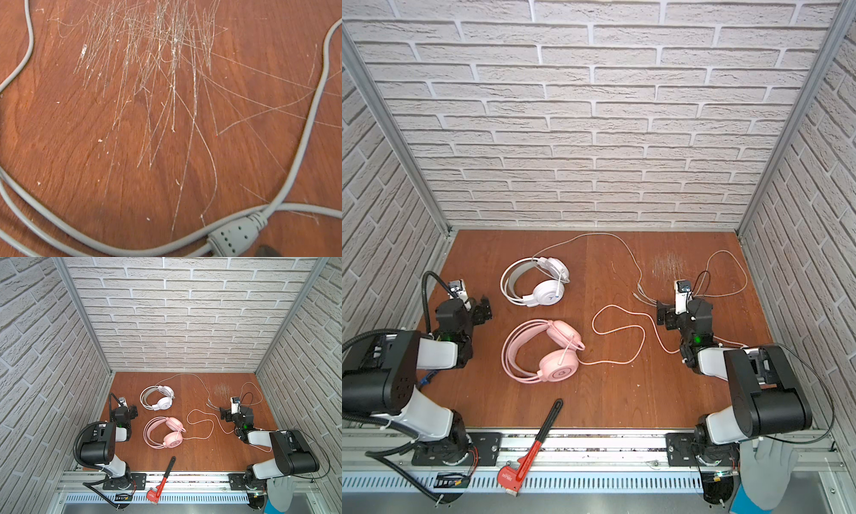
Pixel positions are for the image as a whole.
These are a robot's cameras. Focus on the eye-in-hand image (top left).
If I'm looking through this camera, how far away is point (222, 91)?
The camera is 9.8 in from point (222, 91).

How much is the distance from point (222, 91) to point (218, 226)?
It comes to 3.9 in.

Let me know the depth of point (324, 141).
9.5 in.

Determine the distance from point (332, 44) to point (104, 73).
Roughly 8.1 in in a straight line.

